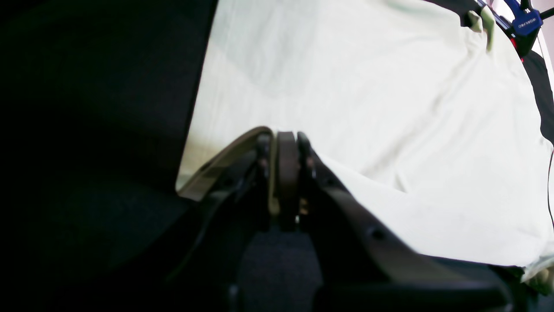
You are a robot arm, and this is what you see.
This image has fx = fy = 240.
[request] Find the depth of the spot at pixel <189, 129>. Measure in cm. Round it.
[reply] approximately 21 cm
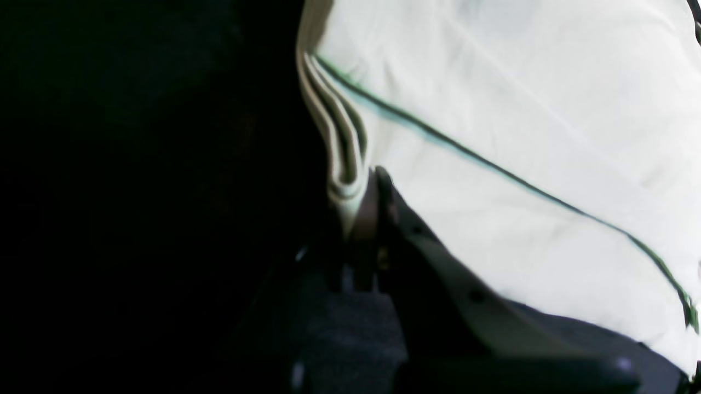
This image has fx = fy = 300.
[request] Find the depth of the spot at pixel <485, 300>. Measure in cm. Round it.
[reply] approximately 6 cm
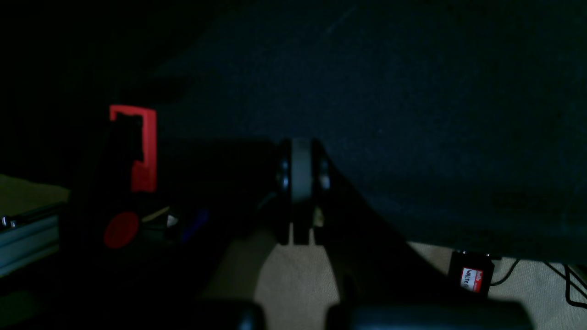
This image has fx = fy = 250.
[request] Find the depth of the spot at pixel <193, 108>. Measure in cm. Round it.
[reply] approximately 14 cm
